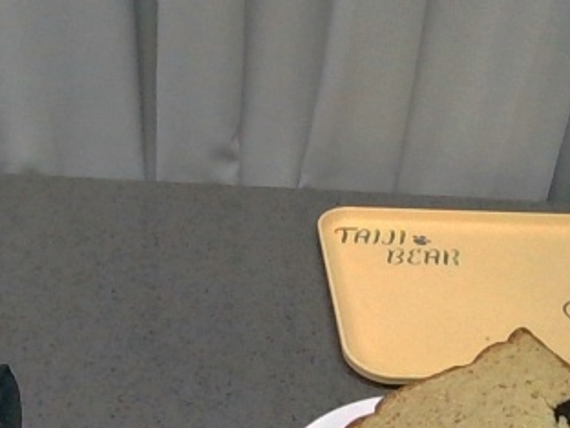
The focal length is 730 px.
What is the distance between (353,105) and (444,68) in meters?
0.09

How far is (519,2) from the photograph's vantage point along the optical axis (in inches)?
25.76

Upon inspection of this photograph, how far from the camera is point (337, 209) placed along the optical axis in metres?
0.69

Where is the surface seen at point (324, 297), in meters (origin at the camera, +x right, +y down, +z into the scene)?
(0.031, 0.068, 0.590)

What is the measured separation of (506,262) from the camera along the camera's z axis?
0.65 m

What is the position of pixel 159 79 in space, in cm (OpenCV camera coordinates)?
(-11.5, -12.2, 67.1)

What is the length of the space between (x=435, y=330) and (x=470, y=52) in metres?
0.27

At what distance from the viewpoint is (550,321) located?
1.907 ft

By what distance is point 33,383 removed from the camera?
0.47m

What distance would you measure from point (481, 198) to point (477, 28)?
0.17 metres

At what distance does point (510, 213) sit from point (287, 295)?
0.881 feet

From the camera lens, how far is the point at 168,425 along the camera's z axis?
452 millimetres

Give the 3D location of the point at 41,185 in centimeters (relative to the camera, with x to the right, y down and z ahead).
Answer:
(-24.0, -2.8, 71.2)

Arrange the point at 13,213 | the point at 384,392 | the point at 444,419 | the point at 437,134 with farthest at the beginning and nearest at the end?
the point at 437,134, the point at 13,213, the point at 384,392, the point at 444,419

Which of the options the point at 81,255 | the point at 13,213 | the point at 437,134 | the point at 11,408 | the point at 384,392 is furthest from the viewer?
the point at 437,134

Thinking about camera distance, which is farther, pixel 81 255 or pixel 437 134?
pixel 437 134

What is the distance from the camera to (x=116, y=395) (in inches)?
18.54

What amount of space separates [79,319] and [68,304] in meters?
0.02

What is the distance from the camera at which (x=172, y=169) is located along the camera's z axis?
72.6 centimetres

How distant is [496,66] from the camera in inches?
27.00

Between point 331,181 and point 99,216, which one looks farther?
point 331,181

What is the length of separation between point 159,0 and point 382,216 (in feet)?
0.92

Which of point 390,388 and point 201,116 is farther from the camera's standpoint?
point 201,116
